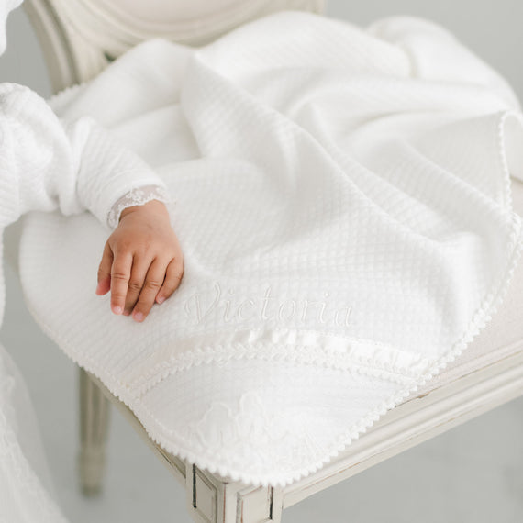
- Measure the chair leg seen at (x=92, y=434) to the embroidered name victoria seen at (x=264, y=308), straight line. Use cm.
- It comes to 49.6 cm.
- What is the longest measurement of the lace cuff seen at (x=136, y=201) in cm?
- 5.4 cm end to end.
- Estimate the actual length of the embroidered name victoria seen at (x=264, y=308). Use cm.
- I'd guess 12.5 cm.
